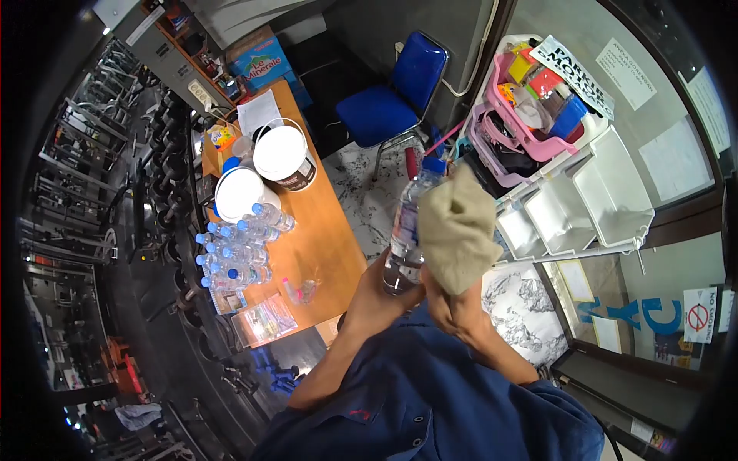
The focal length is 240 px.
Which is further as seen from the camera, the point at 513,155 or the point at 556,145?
the point at 513,155

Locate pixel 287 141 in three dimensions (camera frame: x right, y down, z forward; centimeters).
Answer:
(-31.4, -31.0, 72.5)

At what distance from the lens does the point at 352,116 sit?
128.0 cm

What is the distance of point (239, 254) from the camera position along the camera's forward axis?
2.333ft

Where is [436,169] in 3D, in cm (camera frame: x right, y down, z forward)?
(6.9, -7.8, 28.0)

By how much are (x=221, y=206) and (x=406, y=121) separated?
3.688 feet

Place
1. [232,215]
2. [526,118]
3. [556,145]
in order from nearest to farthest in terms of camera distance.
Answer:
[556,145], [526,118], [232,215]

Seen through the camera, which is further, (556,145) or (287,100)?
(287,100)

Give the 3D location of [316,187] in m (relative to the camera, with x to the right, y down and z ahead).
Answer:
(-0.249, -0.179, 0.903)

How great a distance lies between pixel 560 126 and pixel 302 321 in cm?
107.4

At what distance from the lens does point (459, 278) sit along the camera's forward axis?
230 millimetres

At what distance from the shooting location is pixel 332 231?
0.847 meters

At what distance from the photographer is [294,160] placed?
2.407ft

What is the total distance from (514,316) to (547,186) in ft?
3.713

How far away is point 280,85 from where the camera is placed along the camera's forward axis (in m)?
1.036

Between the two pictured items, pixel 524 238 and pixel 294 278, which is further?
pixel 524 238

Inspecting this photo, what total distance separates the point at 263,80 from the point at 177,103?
68.4 centimetres

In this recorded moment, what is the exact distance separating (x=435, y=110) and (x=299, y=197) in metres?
1.163

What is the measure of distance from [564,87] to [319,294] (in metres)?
1.025

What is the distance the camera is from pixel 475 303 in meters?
0.261

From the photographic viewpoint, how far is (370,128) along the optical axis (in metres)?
1.307

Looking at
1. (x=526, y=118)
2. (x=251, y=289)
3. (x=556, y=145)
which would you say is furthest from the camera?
(x=251, y=289)

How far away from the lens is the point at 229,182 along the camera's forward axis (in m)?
0.716
